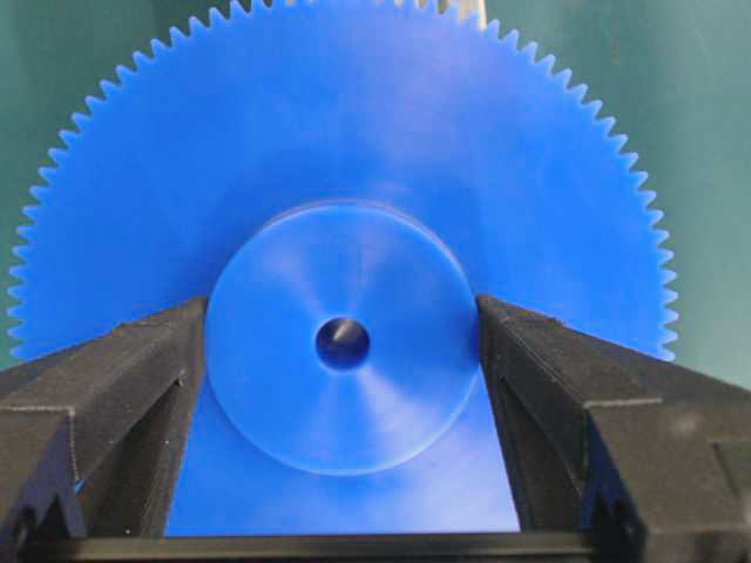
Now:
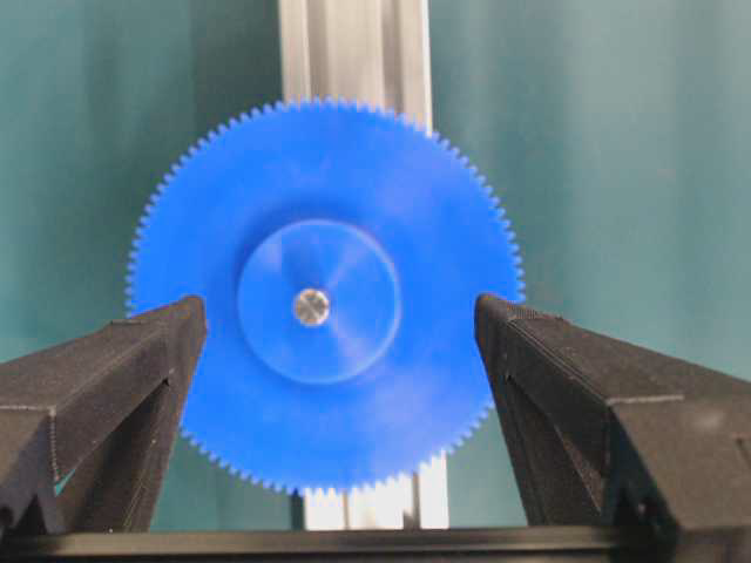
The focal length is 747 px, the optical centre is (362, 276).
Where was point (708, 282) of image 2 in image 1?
out of view
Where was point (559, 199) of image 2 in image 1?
[673, 110]
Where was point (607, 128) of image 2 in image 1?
out of view
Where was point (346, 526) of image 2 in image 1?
hidden
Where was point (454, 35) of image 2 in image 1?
out of view
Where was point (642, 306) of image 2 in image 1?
out of view
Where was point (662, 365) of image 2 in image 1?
on the gripper
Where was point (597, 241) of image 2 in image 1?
[725, 163]
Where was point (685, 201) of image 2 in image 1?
out of view
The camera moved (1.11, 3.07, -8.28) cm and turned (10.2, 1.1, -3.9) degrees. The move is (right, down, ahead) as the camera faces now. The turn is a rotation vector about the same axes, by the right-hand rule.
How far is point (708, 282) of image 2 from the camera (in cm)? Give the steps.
Same point in image 1: out of view, so can't triangulate
Depth ≈ 33.1 cm
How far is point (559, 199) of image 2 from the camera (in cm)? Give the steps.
Same point in image 1: (673, 110)
Lens distortion: small
Corrected for the turn = (673, 110) rotated by (-10.2, -1.1, 3.9) degrees = (656, 267)
Disparity in x = 656 − 559 = 97 px
Pixels from centre = 656 − 362 = 294 px
Depth = (focal length × move right − pixels from centre × move ahead) ÷ disparity = (747 × 1.11 − 294 × (-8.28)) ÷ 97 = (829.17 − (-2434.32)) ÷ 97 = 3263.49 ÷ 97 = 33.6 cm
